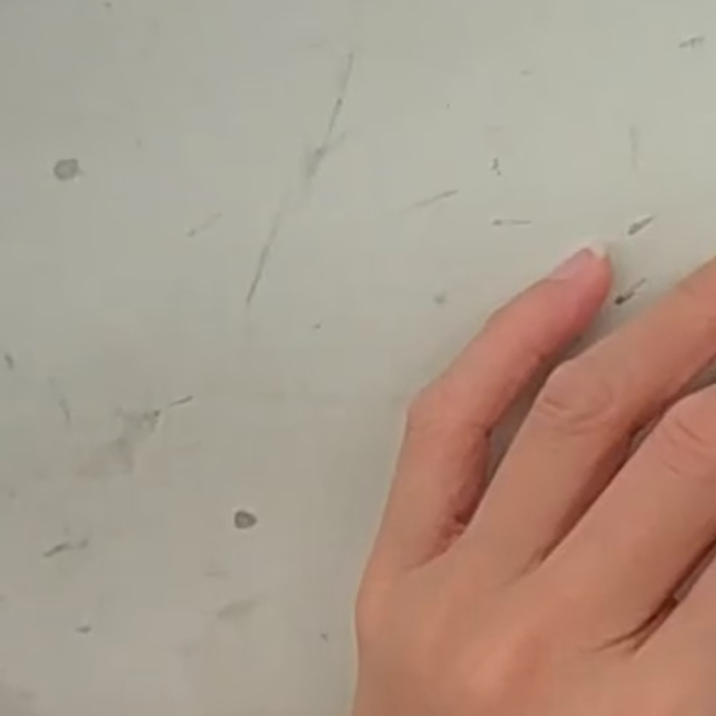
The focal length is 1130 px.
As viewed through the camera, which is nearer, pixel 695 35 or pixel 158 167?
pixel 695 35

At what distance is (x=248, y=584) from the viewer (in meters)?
0.236

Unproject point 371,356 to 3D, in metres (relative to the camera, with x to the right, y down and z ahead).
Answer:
(0.003, -0.001, 0.224)

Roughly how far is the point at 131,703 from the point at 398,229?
0.373ft

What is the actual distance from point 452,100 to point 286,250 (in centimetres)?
4.4

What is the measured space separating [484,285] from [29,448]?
101mm

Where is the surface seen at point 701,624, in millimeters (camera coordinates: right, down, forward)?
(51, 39, 163)

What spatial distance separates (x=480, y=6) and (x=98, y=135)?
3.19 inches

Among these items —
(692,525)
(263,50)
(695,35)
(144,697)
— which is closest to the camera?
(692,525)

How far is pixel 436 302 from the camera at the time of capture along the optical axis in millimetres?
219

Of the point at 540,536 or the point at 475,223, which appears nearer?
the point at 540,536

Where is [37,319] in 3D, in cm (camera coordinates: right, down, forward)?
(-6.5, -0.8, 24.0)

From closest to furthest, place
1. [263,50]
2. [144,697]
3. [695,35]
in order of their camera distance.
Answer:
1. [695,35]
2. [263,50]
3. [144,697]

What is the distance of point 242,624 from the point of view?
237mm

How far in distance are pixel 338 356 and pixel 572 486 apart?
62 mm

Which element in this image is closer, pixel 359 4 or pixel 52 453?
pixel 359 4

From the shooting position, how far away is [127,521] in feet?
0.792

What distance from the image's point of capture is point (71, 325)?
0.784 ft

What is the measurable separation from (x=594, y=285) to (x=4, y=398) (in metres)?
0.124

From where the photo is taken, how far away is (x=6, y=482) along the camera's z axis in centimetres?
24.7

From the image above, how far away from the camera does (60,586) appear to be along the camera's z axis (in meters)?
0.247

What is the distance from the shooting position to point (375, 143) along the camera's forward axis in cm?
21.8

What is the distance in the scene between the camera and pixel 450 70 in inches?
8.41
